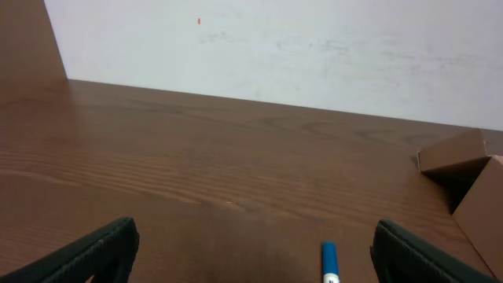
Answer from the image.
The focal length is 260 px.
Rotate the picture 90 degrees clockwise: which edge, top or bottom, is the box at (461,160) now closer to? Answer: bottom
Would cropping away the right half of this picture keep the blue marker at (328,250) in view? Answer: no
